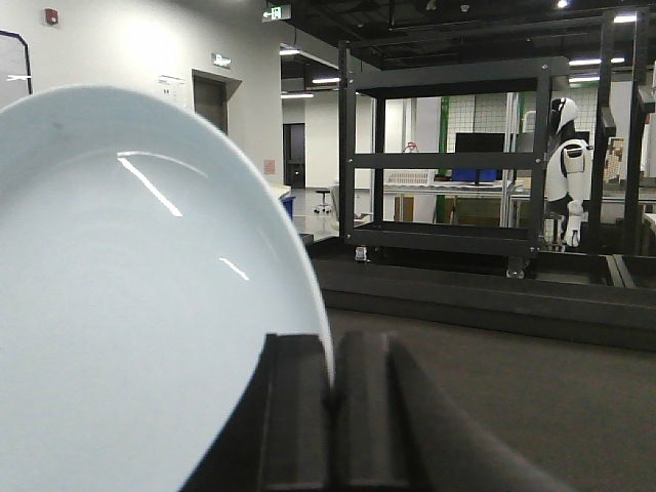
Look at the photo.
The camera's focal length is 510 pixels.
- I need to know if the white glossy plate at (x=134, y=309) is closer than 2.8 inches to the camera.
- no
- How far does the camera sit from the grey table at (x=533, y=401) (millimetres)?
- 723 millimetres
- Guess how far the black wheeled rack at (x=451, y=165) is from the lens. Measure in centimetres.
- 161.0 centimetres
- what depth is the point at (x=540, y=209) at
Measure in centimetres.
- 158.9 centimetres
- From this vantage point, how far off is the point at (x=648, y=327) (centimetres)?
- 90.4 centimetres
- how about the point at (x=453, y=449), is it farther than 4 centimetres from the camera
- yes
